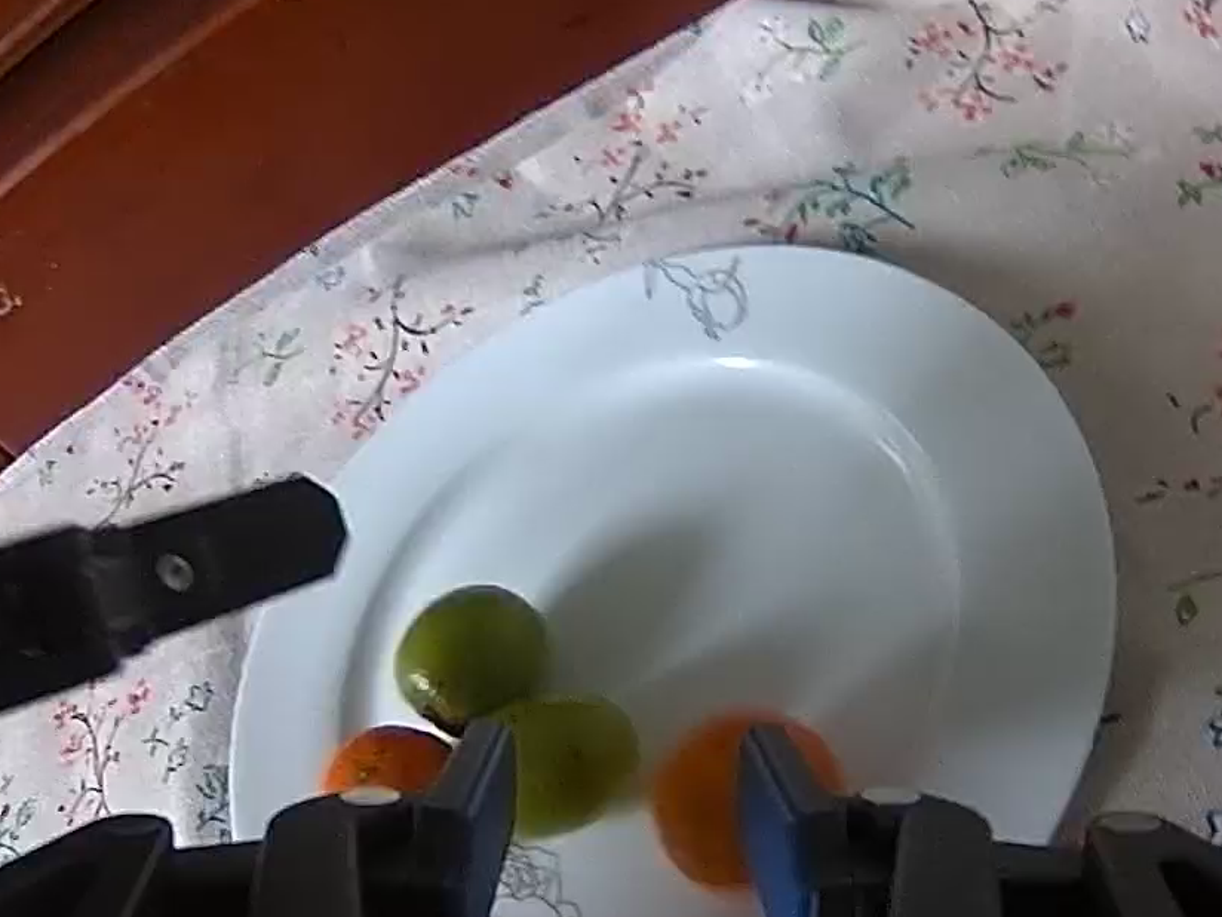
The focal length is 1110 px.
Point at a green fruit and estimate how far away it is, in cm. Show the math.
Pixel: (478, 646)
Opposite edges: (400, 692), (539, 615)
Apparent size = √((539 − 400)² + (692 − 615)²) = 159 px
Actual size ≈ 3.3 cm
Distance from the camera = focal length × actual size / apparent size = 1110 × 3.3 / 159 = 23.0 cm
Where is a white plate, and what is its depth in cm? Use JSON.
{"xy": [765, 478], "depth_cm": 24.2}
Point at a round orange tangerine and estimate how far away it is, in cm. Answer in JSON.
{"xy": [691, 793], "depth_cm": 18.0}
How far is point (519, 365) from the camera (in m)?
0.289
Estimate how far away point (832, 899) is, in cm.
9.4
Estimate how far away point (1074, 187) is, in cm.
24.4
